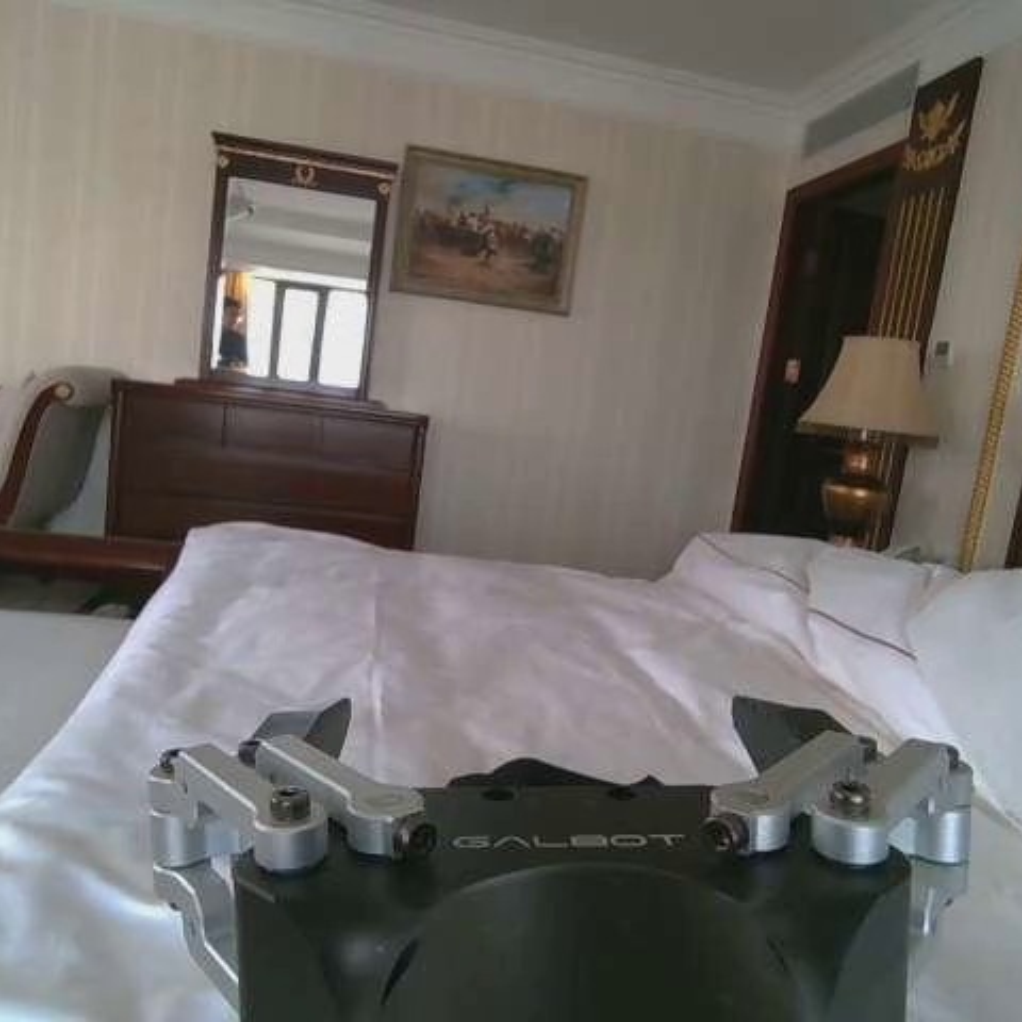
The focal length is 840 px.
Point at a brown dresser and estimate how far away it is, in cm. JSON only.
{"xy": [203, 452], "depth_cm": 309.5}
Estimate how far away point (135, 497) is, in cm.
306.9
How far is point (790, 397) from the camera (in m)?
3.80
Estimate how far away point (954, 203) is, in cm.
272.0
